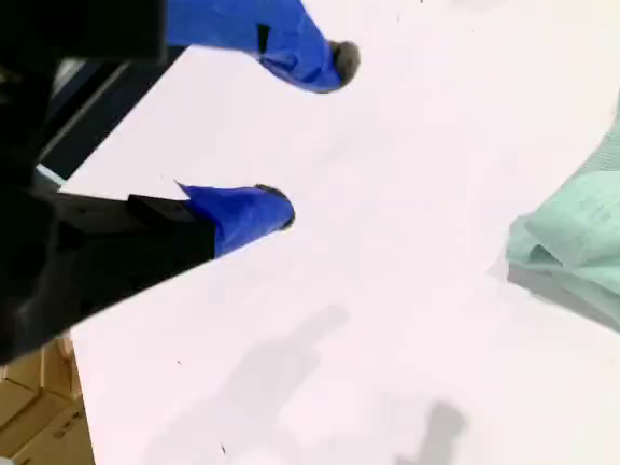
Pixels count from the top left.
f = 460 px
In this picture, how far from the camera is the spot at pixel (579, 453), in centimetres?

14.5 centimetres.

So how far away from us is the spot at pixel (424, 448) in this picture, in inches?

7.2 inches.

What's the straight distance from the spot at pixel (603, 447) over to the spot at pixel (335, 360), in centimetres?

11.9 centimetres.

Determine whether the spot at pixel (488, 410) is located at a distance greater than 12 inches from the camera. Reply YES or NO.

NO.

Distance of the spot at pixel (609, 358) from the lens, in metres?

0.150 metres.

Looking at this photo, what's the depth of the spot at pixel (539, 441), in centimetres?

15.5 centimetres.

